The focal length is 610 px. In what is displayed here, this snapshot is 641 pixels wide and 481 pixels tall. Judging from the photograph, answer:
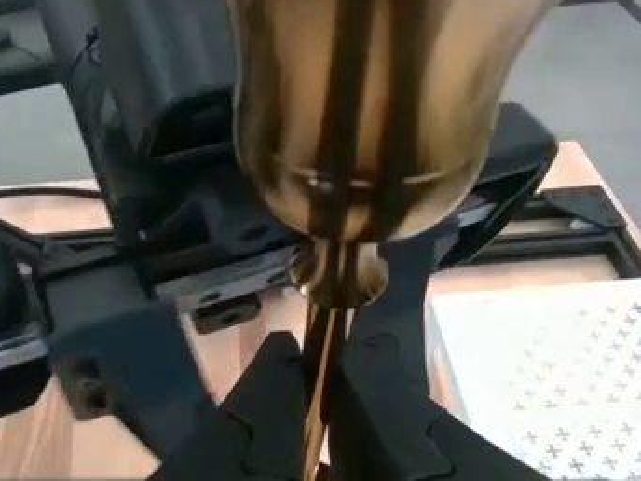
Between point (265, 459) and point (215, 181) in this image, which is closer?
point (265, 459)

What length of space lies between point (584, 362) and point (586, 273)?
0.883ft

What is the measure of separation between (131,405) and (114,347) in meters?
0.013

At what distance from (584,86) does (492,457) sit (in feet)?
8.566

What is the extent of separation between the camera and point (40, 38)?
797 mm

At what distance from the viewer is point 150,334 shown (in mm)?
131

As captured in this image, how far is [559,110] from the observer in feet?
7.545

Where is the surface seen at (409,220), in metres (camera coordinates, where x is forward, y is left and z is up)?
(0.077, -0.011, 0.002)

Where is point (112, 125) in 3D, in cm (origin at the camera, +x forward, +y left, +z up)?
(13.5, 4.8, 2.6)

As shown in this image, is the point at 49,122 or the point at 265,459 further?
the point at 49,122

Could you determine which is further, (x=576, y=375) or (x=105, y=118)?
(x=576, y=375)

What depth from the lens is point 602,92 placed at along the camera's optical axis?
239.0cm

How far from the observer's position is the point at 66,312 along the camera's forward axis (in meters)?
0.128

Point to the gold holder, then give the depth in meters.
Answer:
[377,69], 0.062 meters

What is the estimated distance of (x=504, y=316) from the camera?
1.182 ft

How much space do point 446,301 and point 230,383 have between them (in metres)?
0.217

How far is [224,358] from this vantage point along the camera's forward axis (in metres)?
0.516

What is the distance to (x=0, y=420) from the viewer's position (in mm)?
467
